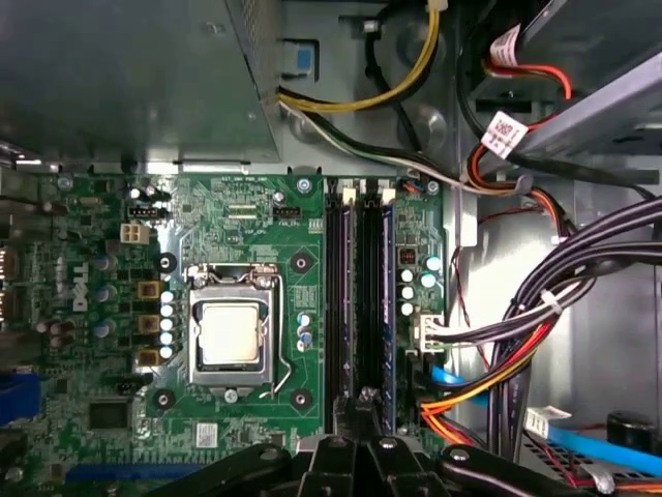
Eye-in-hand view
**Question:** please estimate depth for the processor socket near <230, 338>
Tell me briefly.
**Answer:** I'd estimate 0.221 m.

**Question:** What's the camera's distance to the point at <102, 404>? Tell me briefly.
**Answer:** 0.221 m, roughly.

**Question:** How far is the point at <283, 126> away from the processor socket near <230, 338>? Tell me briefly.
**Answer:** Straight line: 0.125 m.

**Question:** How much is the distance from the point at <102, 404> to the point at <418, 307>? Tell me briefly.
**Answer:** Straight line: 0.180 m.

